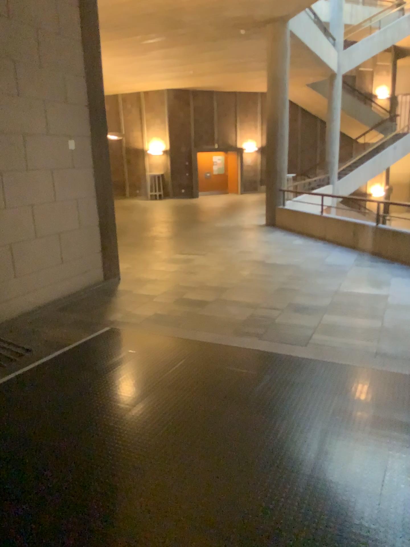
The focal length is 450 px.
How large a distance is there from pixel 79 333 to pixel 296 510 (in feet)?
10.0

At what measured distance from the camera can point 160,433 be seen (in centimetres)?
271

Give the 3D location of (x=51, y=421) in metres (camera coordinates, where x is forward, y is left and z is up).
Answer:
(2.87, 0.98, -0.99)

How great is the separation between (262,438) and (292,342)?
67.6 inches

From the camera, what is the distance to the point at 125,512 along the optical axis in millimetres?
2062

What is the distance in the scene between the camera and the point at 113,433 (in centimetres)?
272

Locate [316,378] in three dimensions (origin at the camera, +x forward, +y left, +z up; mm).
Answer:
(3479, -873, -862)

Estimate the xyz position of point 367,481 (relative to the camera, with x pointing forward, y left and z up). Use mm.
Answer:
(2283, -835, -1090)

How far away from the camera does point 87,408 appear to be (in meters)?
3.02

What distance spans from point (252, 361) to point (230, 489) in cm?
168

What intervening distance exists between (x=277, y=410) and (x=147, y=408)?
878 mm

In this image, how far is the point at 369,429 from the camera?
9.06 feet

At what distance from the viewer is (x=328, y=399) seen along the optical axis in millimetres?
3135

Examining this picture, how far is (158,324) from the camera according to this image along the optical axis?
188 inches

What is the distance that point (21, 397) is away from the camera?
322 cm

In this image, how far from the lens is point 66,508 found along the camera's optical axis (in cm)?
208
